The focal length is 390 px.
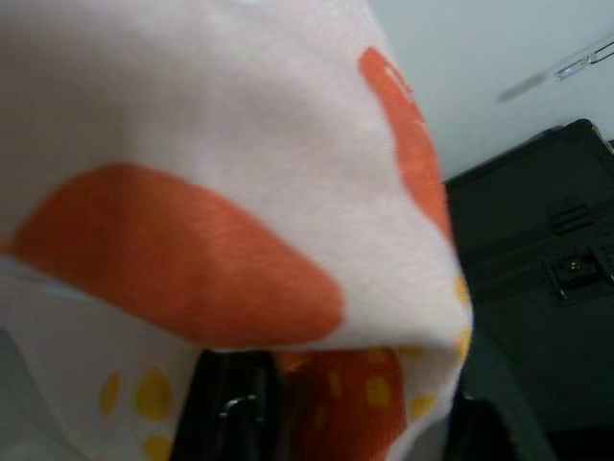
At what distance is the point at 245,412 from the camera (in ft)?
0.215

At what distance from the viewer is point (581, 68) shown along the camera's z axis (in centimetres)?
75.5

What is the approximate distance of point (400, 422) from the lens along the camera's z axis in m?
0.065

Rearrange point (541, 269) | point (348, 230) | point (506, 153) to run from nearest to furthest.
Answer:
1. point (348, 230)
2. point (541, 269)
3. point (506, 153)

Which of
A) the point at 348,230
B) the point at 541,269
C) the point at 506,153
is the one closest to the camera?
the point at 348,230

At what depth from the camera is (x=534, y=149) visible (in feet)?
2.882

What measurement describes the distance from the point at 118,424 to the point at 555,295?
768 mm

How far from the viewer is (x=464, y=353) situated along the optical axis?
6.1cm

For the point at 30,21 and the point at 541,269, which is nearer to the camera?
the point at 30,21

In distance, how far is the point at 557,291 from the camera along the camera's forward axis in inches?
27.31

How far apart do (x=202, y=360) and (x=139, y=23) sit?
0.056m

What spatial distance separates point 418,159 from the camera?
0.063m

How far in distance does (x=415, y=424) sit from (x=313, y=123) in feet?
0.167

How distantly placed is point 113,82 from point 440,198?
0.056 metres

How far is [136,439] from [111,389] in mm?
14

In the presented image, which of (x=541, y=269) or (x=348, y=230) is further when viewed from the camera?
(x=541, y=269)

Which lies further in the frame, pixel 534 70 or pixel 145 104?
pixel 534 70

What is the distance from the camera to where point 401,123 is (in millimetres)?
62

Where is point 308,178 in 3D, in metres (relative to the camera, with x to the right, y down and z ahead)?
(0.000, -0.007, 0.057)

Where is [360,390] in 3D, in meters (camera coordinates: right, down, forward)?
(0.009, 0.028, 0.067)

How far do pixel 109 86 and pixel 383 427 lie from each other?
2.83 inches

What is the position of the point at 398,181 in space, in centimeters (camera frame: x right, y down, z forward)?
(1.4, -0.7, 6.1)

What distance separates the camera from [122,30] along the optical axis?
61mm
